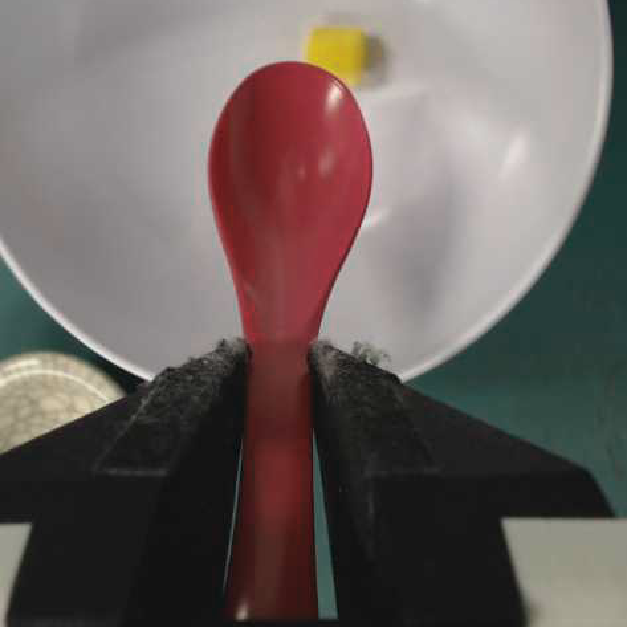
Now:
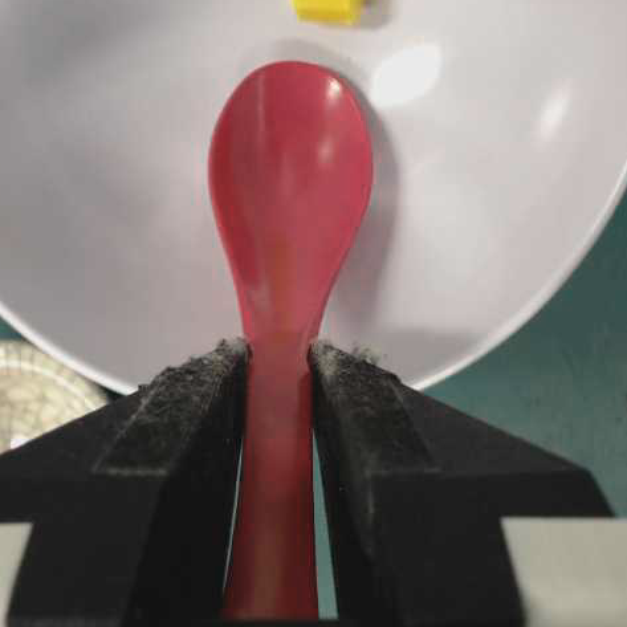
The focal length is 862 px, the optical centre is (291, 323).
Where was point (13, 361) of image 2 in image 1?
[49, 370]
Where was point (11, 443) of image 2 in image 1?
hidden
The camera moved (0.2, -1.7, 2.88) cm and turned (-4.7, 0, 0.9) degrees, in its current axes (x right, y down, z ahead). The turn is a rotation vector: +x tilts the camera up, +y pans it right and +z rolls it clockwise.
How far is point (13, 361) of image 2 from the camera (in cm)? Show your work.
Match in image 1: (49, 370)
Lens distortion: small
Without the rotation = (49, 370) rotated by (4.7, 0, -0.9) degrees = (50, 303)
Disparity in y = 303 − 361 = -58 px
Pixels from centre = 303 − 323 = -20 px
Depth = (focal length × move down − pixels from centre × move ahead) ÷ disparity = (862 × (-1.7) − (-20) × 2.88) ÷ (-58) = (-1465.4 − (-57.6)) ÷ (-58) = -1407.8 ÷ (-58) = 24.3 cm
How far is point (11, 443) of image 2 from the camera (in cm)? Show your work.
Match in image 1: hidden, so can't triangulate
Estimated depth ≈ 27.1 cm
